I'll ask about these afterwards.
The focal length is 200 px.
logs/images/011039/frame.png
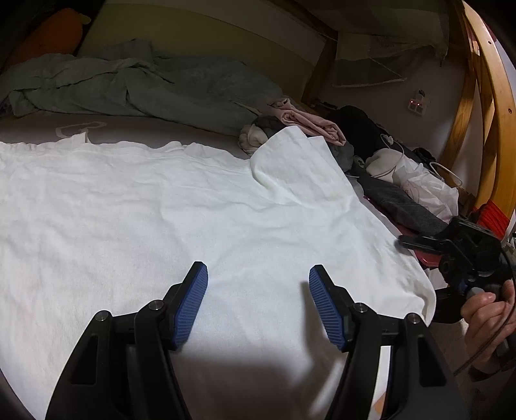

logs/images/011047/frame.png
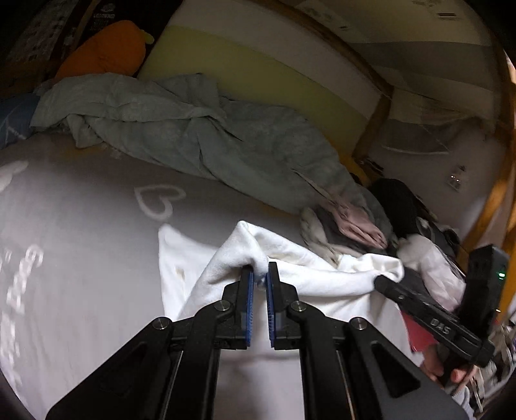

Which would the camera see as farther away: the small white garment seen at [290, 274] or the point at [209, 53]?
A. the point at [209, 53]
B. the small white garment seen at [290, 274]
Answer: A
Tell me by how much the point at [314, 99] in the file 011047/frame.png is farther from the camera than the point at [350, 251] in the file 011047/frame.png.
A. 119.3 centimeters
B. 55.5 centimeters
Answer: B
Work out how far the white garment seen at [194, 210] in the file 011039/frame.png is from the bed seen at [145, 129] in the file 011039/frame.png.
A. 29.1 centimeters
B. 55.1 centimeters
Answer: A
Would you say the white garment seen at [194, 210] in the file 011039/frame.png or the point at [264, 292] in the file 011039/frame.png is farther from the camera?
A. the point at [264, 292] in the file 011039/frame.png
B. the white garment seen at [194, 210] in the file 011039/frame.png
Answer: B
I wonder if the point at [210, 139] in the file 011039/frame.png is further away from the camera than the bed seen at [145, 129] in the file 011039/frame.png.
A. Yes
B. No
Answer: A
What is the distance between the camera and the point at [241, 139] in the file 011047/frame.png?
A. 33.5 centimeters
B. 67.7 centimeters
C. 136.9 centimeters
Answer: B
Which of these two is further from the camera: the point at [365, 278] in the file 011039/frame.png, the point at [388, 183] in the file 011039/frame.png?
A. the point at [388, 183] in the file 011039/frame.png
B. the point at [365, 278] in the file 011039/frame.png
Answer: A
